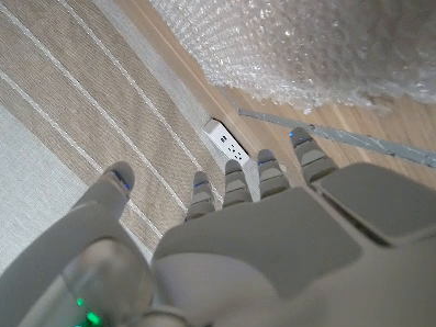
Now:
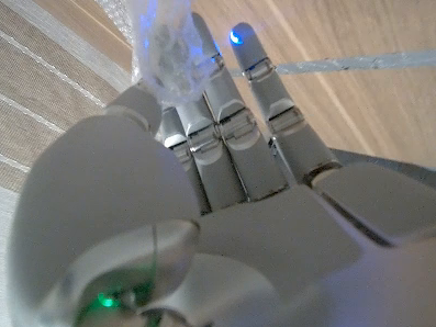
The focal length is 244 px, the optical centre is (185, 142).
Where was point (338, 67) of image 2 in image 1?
[383, 150]
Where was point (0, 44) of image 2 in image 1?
[90, 44]
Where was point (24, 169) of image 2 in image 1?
[80, 151]
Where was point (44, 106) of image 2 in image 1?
[109, 103]
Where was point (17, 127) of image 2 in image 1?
[84, 114]
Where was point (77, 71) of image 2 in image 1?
[144, 79]
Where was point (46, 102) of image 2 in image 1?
[112, 99]
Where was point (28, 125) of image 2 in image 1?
[92, 115]
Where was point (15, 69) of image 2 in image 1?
[96, 66]
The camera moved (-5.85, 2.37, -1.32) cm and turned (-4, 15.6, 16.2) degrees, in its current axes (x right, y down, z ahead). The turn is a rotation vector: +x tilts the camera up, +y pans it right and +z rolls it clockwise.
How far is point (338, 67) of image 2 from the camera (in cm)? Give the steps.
Match in image 1: (383, 150)
Lens distortion: small, but non-square pixels can throw off triangulation
Depth ≈ 24.7 cm
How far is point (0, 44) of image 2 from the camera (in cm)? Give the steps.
Match in image 1: (90, 44)
Lens distortion: small, but non-square pixels can throw off triangulation
Depth ≈ 52.8 cm
